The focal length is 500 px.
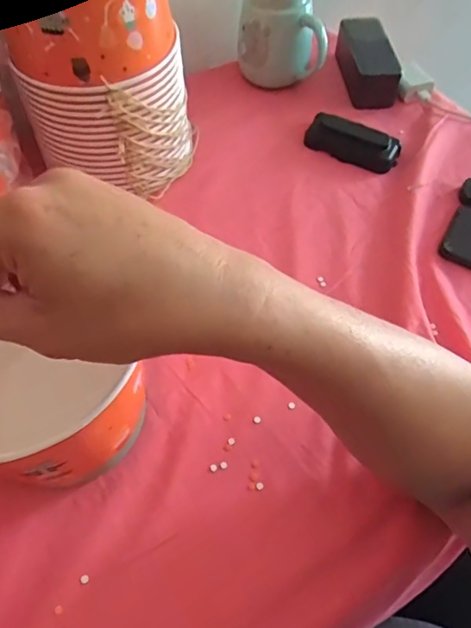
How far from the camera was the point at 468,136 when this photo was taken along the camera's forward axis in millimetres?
614

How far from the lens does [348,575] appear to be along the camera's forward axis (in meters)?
0.371

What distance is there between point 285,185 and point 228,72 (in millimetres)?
225

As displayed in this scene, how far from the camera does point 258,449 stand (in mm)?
404

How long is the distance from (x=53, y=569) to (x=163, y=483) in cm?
9.4

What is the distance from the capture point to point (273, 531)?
37.8 cm

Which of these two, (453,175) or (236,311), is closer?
(236,311)

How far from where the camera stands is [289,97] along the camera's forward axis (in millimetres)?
658

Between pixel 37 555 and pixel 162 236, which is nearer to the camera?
pixel 162 236

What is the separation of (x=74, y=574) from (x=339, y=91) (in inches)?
24.47

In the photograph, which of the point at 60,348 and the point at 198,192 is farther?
the point at 198,192

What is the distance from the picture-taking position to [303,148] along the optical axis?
0.593 meters

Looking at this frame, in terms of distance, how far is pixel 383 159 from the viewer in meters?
0.572

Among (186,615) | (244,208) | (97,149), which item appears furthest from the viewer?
(244,208)

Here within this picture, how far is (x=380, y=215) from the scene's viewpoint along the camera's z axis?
0.535 metres

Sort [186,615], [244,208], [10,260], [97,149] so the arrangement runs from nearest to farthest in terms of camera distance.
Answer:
[10,260] → [186,615] → [97,149] → [244,208]

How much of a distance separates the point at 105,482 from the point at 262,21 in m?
0.533

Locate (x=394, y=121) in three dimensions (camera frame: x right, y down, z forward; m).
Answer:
(0.201, -0.244, 0.636)

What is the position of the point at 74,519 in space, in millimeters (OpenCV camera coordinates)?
(-118, 151, 369)

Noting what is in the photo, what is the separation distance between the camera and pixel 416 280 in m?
0.482

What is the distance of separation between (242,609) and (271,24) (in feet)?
1.964

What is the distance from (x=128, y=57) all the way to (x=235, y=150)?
7.42 inches

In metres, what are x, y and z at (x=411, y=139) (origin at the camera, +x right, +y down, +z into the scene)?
(0.213, -0.211, 0.607)
